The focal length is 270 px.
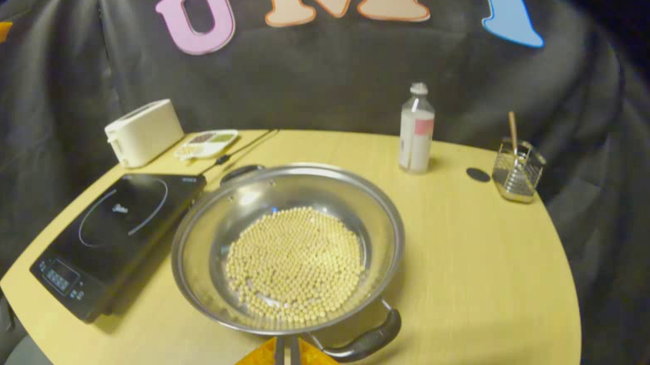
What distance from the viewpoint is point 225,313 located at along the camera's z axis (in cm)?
20.7

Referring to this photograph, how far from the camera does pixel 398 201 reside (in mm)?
443

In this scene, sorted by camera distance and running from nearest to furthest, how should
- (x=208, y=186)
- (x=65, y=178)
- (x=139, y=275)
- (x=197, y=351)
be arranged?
(x=197, y=351), (x=139, y=275), (x=208, y=186), (x=65, y=178)

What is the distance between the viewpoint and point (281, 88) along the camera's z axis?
65.5cm

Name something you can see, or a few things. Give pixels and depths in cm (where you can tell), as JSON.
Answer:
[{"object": "yellow table", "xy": [486, 276], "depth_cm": 29.6}, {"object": "small divided dish", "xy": [207, 144], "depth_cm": 64.9}, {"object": "bottle", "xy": [416, 129], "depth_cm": 46.0}, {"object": "white toaster", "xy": [144, 132], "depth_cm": 60.2}, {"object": "steel pot", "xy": [207, 233], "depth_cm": 30.3}, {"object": "glass holder", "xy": [517, 169]}]

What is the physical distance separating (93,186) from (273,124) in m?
0.558

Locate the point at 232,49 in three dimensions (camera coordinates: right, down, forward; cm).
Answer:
(-21.6, -40.6, 59.3)

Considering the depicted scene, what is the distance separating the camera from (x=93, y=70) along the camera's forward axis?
592 mm

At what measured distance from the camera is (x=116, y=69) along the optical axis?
627 millimetres

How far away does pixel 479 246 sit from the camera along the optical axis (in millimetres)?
343

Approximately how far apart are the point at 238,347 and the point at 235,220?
0.191 metres

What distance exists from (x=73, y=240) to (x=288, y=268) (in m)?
0.374

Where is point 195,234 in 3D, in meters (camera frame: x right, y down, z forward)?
(-0.153, 0.066, 0.284)

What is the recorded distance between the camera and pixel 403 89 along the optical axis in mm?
590

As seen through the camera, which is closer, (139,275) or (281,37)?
(139,275)

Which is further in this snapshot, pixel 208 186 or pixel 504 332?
pixel 208 186

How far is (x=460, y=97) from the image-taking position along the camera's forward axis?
1.829ft

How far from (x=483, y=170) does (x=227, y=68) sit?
681mm
